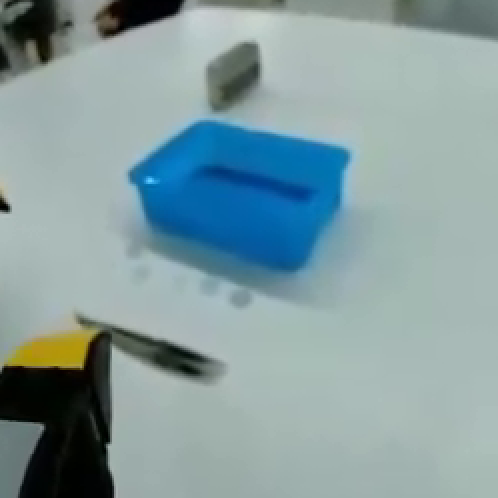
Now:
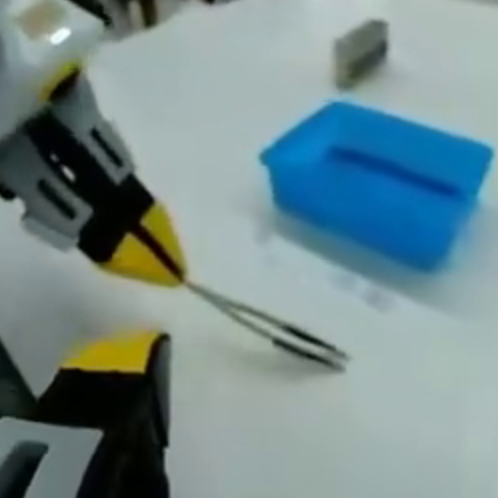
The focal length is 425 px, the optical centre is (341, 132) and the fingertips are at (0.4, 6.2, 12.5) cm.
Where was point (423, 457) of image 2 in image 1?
[300, 449]
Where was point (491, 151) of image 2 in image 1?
[348, 153]
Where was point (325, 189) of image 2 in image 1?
[192, 203]
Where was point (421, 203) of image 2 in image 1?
[283, 208]
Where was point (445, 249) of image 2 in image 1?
[307, 249]
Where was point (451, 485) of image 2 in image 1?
[328, 477]
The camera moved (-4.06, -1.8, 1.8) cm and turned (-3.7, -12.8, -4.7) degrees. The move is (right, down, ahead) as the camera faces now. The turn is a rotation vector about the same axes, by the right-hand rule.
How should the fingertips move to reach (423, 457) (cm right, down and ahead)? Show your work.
Same point in image 1: (300, 449)
Lens distortion: too large to triangulate
Estimated depth: about 18.3 cm
Right of the camera: about 4.5 cm
Down from the camera: about 18.1 cm
Offset = (right, down, depth) - fingertips = (4.5, 18.1, 18.3) - (0.4, 6.2, 12.5) = (4.1, 11.9, 5.8) cm
Would closing now pinch that exact spot? no
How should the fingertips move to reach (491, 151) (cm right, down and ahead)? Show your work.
Same point in image 1: (348, 153)
Lens distortion: too large to triangulate
Estimated depth: about 35.4 cm
Right of the camera: about 13.0 cm
Down from the camera: about 1.6 cm
Offset = (right, down, depth) - fingertips = (13.0, 1.6, 35.4) - (0.4, 6.2, 12.5) = (12.6, -4.6, 22.9) cm
Would closing now pinch that exact spot? no
